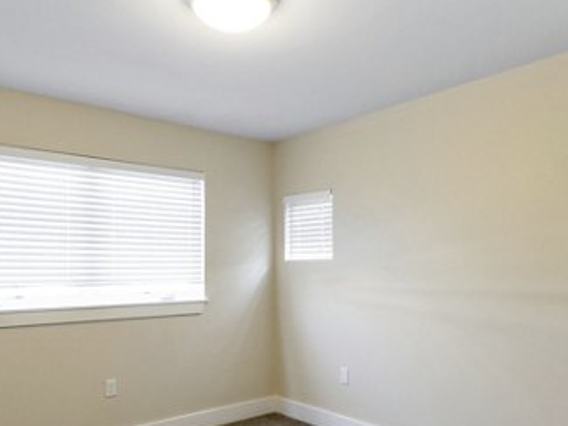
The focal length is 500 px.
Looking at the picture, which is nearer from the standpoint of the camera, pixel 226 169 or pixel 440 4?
pixel 440 4

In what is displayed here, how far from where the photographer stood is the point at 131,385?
3404 millimetres

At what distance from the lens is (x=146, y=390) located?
3468 mm

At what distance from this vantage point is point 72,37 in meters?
2.43

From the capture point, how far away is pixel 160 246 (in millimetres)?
3708

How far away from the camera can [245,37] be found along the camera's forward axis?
7.99 feet

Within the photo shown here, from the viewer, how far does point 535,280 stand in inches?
104

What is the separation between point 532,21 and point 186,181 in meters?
2.48

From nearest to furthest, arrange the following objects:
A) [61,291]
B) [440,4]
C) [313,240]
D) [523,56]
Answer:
[440,4], [523,56], [61,291], [313,240]

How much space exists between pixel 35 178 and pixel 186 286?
1280 millimetres

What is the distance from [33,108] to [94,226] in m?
0.81

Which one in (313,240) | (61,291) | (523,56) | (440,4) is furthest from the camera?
(313,240)

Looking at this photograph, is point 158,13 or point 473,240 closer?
point 158,13

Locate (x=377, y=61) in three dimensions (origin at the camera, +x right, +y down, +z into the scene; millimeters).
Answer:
(490, -778, 2725)

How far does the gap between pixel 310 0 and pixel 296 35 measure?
30 centimetres

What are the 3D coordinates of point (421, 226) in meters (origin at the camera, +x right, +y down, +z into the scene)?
(0.87, 0.10, 3.21)

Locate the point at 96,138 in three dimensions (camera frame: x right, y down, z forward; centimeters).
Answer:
(-124, -48, 342)

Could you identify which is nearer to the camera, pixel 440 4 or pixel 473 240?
pixel 440 4

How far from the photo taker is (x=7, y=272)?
9.86 ft

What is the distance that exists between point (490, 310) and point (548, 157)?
874 millimetres

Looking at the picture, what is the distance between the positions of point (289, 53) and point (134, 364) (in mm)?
2293

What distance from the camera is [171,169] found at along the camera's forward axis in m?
3.76

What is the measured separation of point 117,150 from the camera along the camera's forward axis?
11.5 feet
